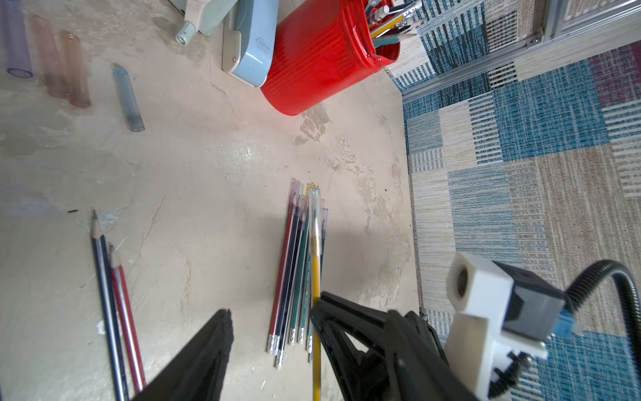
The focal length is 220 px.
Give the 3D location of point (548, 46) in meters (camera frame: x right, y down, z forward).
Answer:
(0.632, -0.364, 0.591)

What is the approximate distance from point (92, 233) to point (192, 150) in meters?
0.095

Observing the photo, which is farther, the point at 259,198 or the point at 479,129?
the point at 479,129

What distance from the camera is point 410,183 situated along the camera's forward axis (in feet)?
2.526

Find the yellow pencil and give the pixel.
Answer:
(316,264)

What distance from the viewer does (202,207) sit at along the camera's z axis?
0.215 m

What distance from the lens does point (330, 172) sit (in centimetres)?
38.5

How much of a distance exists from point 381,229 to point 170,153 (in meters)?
0.441

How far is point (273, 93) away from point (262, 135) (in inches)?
2.16

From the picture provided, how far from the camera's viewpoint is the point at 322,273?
0.336 meters

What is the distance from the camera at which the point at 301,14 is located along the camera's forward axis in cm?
24.3

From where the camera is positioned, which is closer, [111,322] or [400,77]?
[111,322]

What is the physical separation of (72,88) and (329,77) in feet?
0.710

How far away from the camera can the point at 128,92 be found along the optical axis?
18.1cm

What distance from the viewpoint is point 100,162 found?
0.536 feet

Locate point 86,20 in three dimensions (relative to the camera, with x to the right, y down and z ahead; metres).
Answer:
(-0.167, -0.121, 0.167)

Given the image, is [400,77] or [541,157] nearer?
[541,157]

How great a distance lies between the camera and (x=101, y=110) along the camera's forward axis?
0.167m
